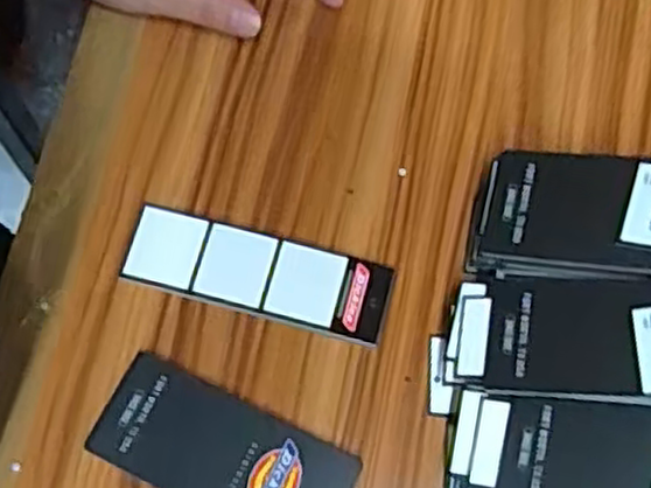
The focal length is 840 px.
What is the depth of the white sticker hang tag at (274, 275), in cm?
38.3
